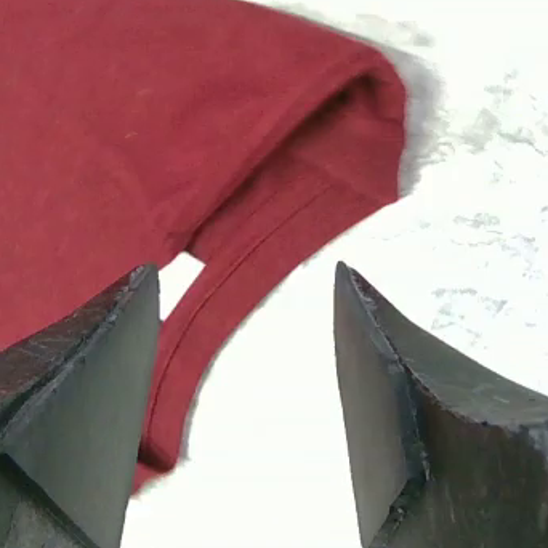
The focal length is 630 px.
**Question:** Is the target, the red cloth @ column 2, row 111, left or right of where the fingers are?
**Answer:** left

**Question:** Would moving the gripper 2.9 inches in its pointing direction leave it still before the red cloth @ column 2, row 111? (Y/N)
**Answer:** Y

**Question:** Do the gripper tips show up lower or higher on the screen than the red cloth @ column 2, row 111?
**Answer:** lower

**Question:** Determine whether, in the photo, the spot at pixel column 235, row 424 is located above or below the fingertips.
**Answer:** below

